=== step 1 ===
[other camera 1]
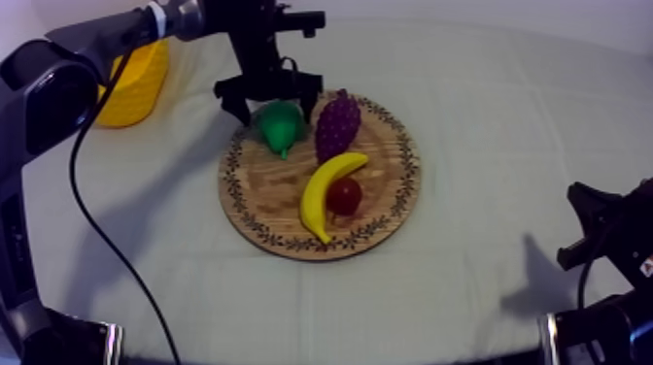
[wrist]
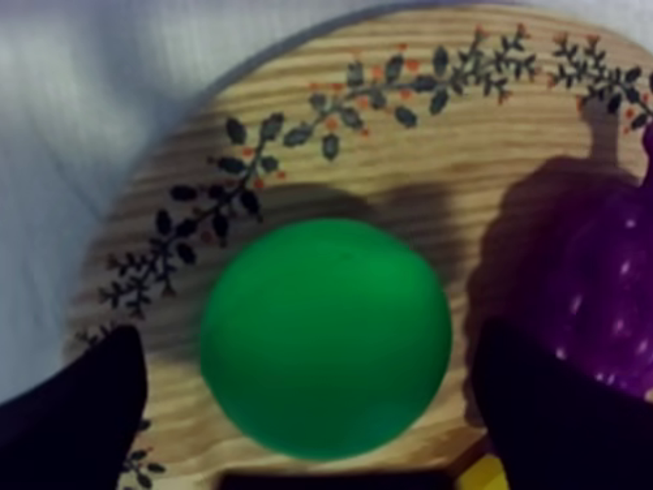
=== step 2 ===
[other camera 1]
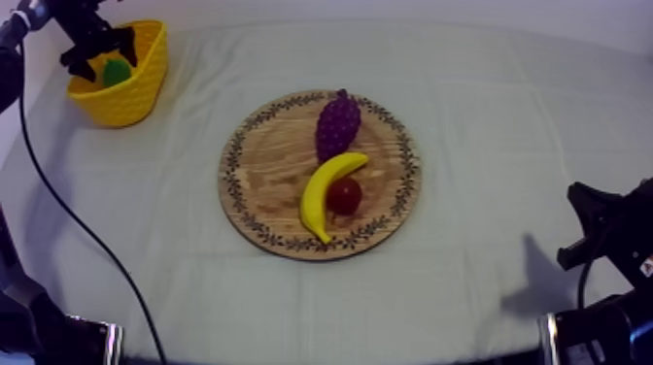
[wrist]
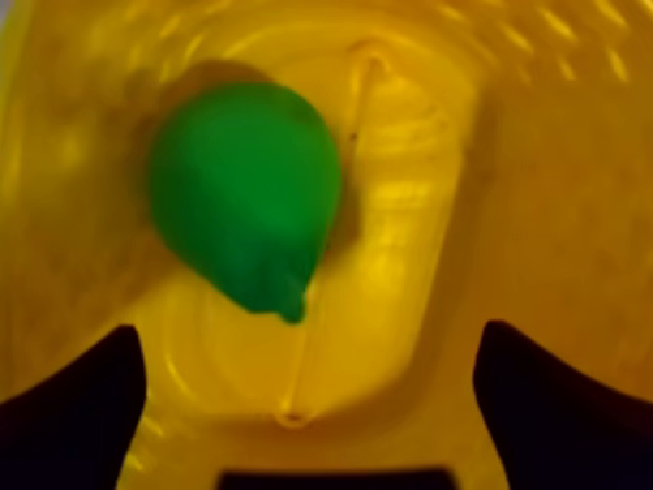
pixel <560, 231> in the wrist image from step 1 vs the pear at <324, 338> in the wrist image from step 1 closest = the pear at <324, 338> in the wrist image from step 1
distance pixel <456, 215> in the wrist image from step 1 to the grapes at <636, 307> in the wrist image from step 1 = 6.8 centimetres
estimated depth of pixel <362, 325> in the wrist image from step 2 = 21.8 centimetres
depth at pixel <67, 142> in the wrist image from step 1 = 14.5 centimetres
